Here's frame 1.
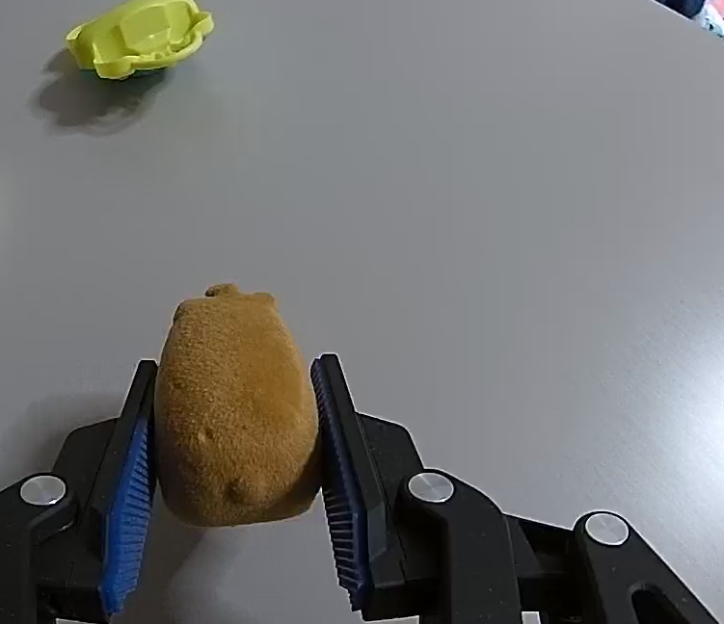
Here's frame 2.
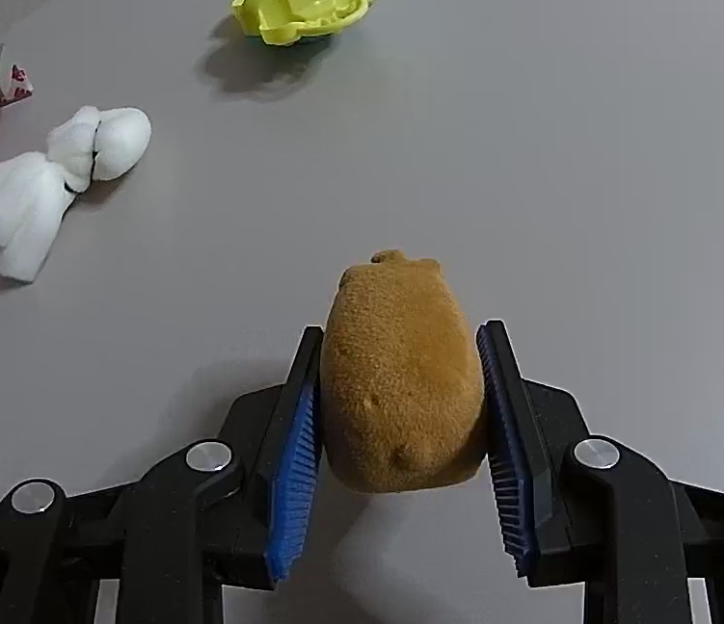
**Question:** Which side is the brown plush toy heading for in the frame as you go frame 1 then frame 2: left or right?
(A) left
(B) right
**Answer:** (B) right

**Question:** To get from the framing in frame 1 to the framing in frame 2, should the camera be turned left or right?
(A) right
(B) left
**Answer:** (B) left

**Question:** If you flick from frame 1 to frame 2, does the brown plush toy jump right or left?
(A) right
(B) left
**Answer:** (A) right

